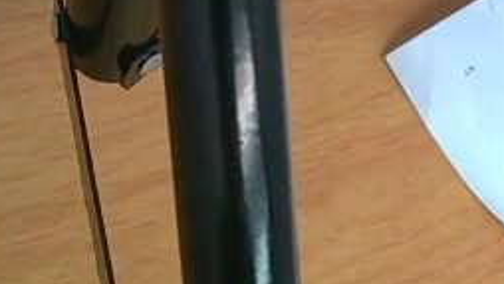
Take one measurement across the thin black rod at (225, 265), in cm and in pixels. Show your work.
Actual size ≈ 1.2 cm
Edges: (184, 268), (296, 260)
Apparent size = √((296 − 184)² + (268 − 260)²) = 112 px
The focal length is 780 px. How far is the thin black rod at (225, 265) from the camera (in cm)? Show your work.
Depth = focal length × actual size / apparent size = 780 × 1.2 / 112 = 8.4 cm
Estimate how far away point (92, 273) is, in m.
0.221
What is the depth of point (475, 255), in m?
0.255
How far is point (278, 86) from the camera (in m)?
0.085
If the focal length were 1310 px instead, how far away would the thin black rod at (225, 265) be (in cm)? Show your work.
Depth = focal length × actual size / apparent size = 1310 × 1.2 / 112 = 14.0 cm
